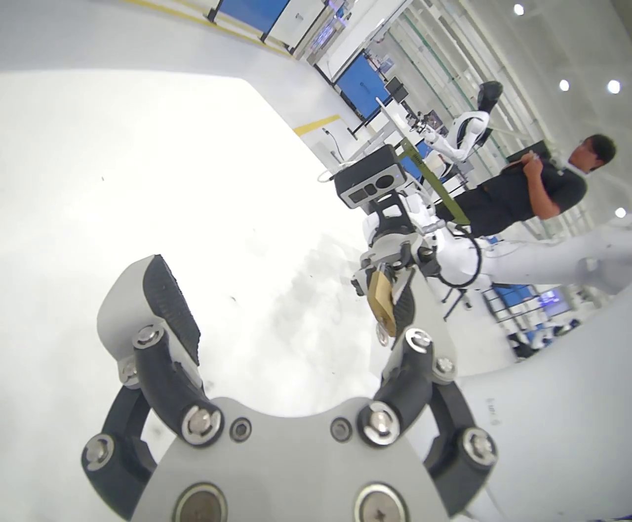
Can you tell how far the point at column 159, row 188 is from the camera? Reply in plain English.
Depth: 10.9in.
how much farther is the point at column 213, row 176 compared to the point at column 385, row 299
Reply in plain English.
I'd say 6.5in.
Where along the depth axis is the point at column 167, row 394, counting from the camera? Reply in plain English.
Depth: 2.4in.
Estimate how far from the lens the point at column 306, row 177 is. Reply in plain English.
22.6in from the camera.
